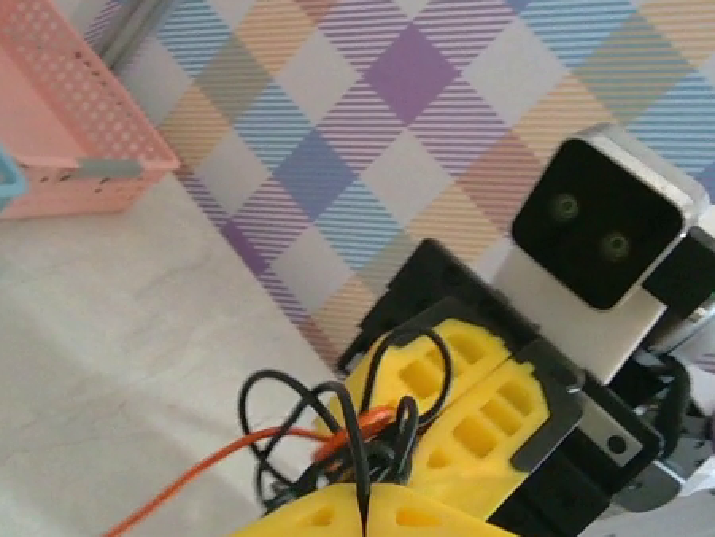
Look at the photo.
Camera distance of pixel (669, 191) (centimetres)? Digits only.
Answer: 16.5
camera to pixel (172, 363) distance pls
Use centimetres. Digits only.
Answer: 55.8
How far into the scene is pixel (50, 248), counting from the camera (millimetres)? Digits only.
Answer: 543
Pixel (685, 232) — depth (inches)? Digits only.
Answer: 6.6
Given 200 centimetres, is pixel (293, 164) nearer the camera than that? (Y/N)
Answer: Y
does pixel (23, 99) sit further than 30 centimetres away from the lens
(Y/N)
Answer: Y
